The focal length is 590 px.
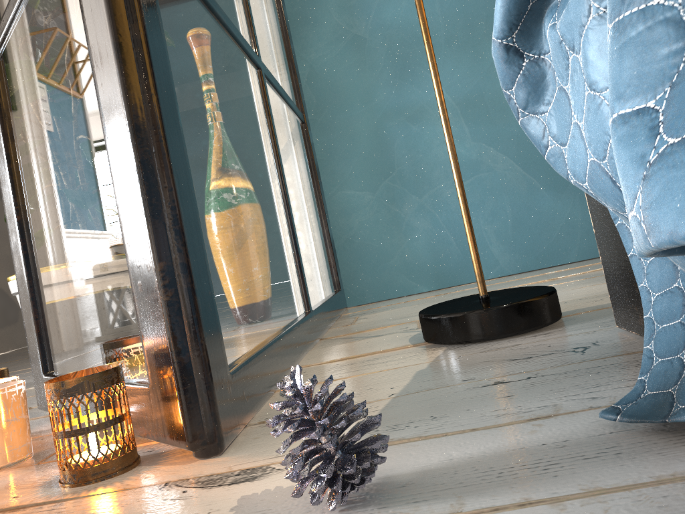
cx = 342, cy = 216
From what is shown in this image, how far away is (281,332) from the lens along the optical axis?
99 cm

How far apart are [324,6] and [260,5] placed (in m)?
0.52

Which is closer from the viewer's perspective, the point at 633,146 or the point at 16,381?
the point at 633,146

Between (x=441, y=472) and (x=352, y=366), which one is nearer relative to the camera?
(x=441, y=472)

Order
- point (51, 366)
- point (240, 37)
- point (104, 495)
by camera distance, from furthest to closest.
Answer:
point (240, 37)
point (51, 366)
point (104, 495)

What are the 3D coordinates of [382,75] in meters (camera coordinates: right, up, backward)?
(0.13, 0.47, -1.99)

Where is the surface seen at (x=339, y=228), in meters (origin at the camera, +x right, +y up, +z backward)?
(-0.01, -0.04, -1.98)

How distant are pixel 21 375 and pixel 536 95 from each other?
2.09 m

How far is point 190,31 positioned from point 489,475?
2.30 feet

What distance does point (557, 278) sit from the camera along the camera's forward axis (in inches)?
62.6

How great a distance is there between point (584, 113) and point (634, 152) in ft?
0.67

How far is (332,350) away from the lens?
43.6 inches

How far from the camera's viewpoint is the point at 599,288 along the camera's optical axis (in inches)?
47.7

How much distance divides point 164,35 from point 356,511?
0.55m

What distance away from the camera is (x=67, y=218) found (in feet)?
2.77

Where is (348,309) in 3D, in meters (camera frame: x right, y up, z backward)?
(0.02, -0.30, -1.93)

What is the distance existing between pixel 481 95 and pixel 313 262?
86 centimetres

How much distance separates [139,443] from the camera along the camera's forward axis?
28.3 inches

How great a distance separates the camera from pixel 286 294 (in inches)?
44.0

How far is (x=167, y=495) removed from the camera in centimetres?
51

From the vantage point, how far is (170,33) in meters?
0.76

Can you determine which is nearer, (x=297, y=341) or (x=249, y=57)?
(x=297, y=341)

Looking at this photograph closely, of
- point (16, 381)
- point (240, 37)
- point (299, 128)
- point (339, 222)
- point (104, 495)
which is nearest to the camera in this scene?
point (104, 495)
